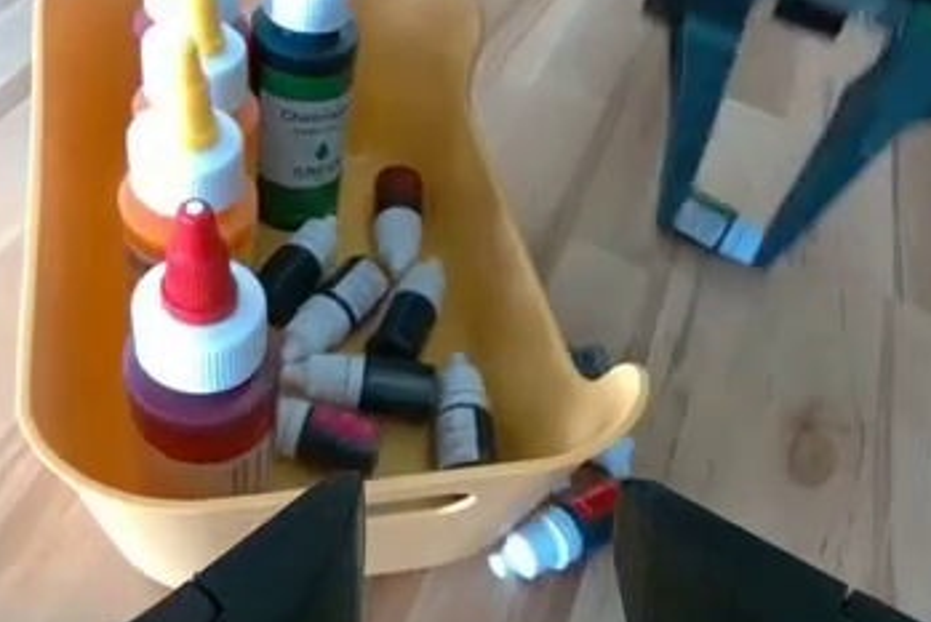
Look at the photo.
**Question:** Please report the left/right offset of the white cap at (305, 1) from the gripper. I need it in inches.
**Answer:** 2 to the left

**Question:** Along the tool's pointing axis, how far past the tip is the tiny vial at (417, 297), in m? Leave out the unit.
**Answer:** 0.19

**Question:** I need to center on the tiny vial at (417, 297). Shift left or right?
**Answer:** left

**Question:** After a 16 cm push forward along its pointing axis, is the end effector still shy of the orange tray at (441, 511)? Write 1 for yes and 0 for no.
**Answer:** 0

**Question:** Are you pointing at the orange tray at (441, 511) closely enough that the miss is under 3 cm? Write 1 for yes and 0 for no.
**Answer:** 0

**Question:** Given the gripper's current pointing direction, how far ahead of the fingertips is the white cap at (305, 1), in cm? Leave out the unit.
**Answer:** 17

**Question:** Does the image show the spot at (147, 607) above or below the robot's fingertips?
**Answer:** below

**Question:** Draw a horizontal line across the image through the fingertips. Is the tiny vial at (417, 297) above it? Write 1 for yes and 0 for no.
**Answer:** 1

